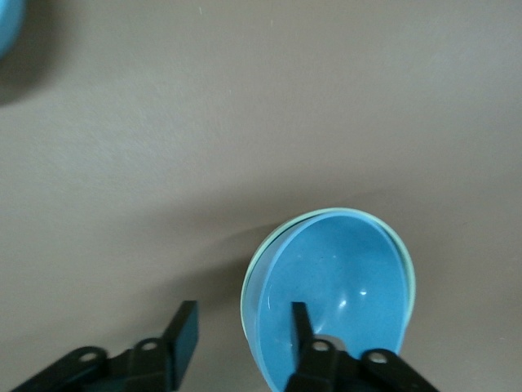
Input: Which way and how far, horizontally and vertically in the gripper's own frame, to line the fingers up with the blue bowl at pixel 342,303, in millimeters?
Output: Right by 79 millimeters, down by 37 millimeters.
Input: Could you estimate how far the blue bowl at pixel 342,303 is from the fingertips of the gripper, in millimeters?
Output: About 137 millimeters.
